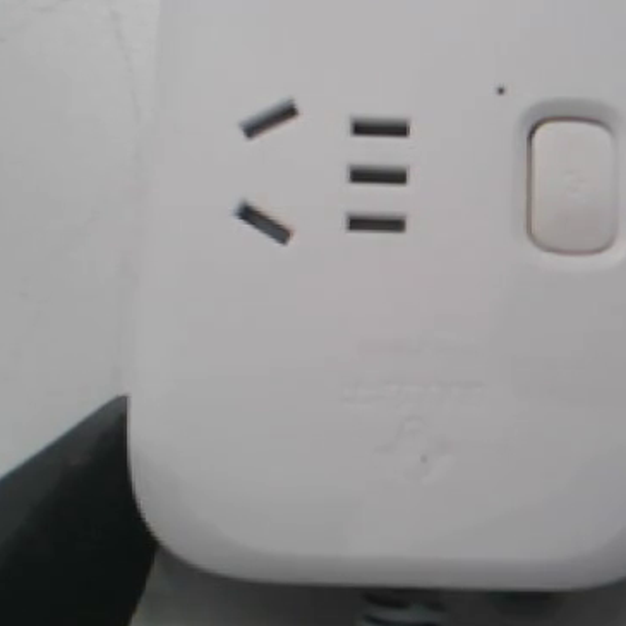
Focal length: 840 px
Depth to the power strip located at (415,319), please. I need it in cm. Roughly is fine. Just the number.
10
Should the gripper go up or down in the onboard camera view so it's aimed squarely at the power strip?
up
